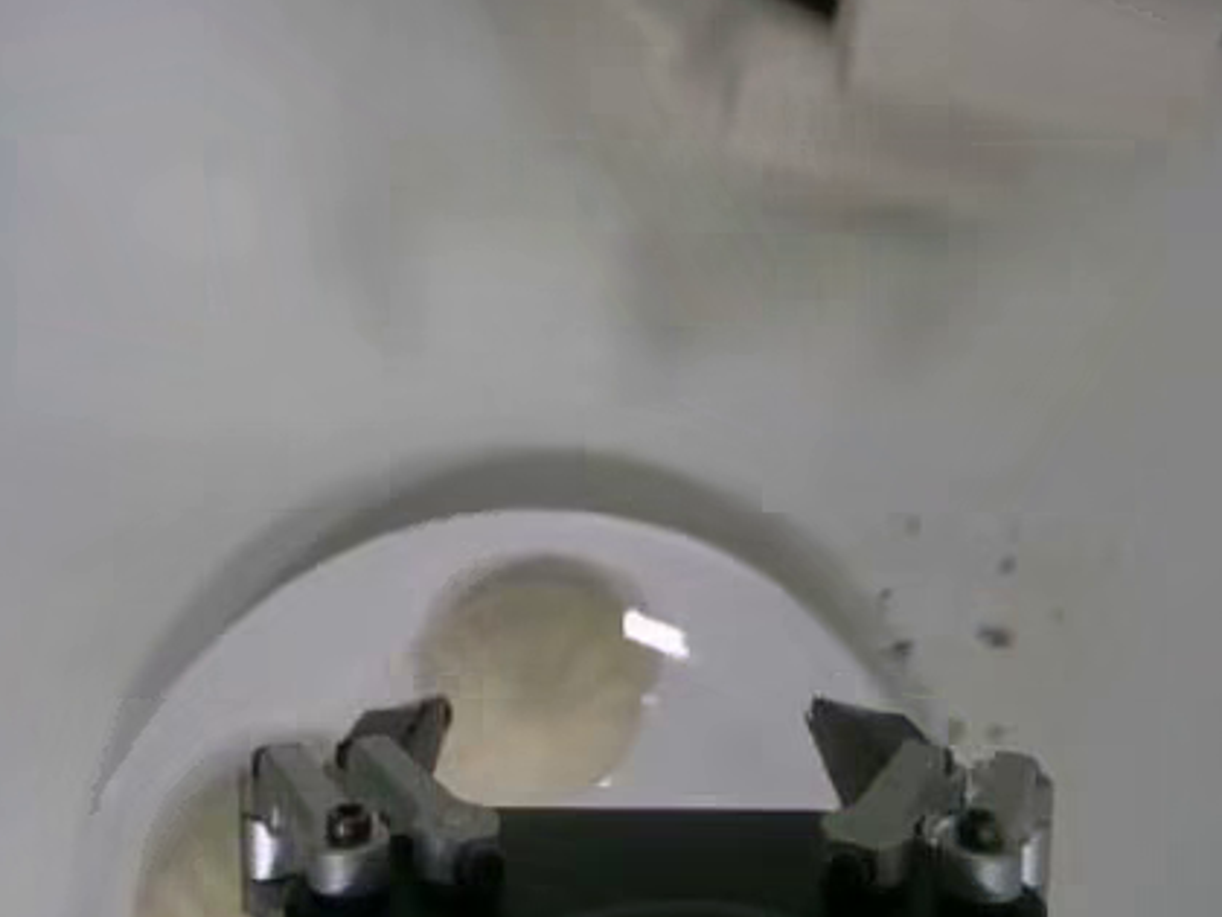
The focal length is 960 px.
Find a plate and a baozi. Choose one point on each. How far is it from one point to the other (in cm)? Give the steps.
Plate: pixel (242, 638), depth ≈ 32.0 cm
Baozi: pixel (536, 668), depth ≈ 34.7 cm
Difference in the image plane ≈ 9.9 cm
Depth difference = 34.7 - 32.0 = 2.7 cm
Total distance = √(difference in the image plane² + depth difference²) = √(9.9² + 2.7²) = 10.3 cm
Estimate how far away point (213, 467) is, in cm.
33.9
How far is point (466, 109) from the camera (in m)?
0.355
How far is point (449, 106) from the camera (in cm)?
35.4
